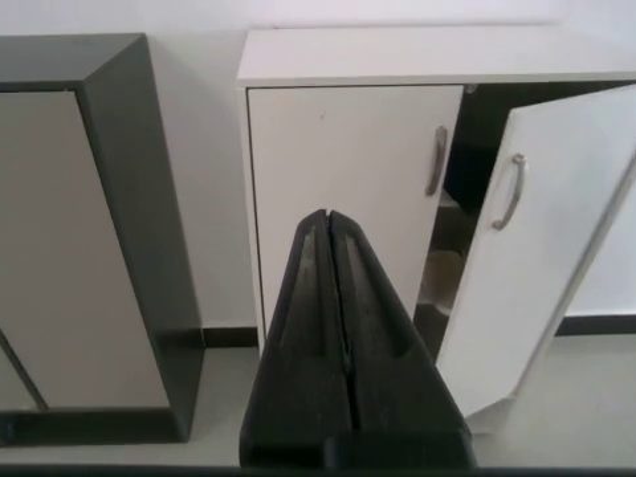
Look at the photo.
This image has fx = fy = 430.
**Point column 612, row 282 — depth?**
44.4 inches

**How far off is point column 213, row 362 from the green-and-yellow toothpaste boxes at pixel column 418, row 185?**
no green-and-yellow toothpaste boxes visible

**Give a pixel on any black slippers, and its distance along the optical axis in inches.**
no black slippers in view

**Say which is nearer to the lens: point column 198, row 408 or point column 451, row 62.**
point column 451, row 62

